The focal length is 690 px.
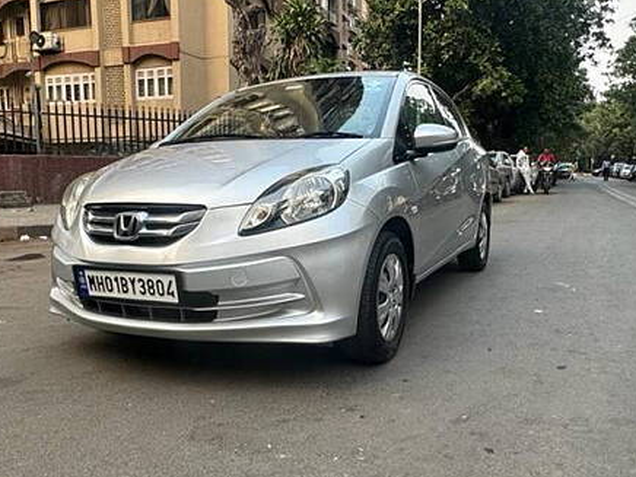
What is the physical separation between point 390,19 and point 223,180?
83.0 ft

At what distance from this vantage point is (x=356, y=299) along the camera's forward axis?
10.9 feet

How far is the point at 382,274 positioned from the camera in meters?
3.63

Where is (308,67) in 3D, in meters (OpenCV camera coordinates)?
(-0.26, -4.73, 19.03)

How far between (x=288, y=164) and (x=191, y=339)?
0.98 m

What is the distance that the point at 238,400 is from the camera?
3182mm

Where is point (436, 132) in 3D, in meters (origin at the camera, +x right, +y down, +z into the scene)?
(0.73, -0.65, 4.17)

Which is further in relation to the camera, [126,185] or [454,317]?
[454,317]

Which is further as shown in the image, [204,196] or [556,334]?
[556,334]

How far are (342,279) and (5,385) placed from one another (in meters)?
1.77

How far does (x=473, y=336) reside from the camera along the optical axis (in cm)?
425

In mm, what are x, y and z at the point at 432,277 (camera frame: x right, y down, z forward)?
(1026, 353, 6116)

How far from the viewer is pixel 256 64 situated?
17174 mm

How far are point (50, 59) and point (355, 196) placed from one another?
2677 cm

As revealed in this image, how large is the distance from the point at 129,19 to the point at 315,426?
25099 millimetres

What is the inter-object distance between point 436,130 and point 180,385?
2.14m

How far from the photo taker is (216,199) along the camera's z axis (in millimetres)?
3188

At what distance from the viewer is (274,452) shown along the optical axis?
2660 mm

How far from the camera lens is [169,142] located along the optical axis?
4558 millimetres

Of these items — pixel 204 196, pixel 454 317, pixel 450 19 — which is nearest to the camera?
pixel 204 196

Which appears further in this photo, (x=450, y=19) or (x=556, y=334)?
(x=450, y=19)

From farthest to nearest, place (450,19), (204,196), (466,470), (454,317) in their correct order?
(450,19) > (454,317) > (204,196) > (466,470)

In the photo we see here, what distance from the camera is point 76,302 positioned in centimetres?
358
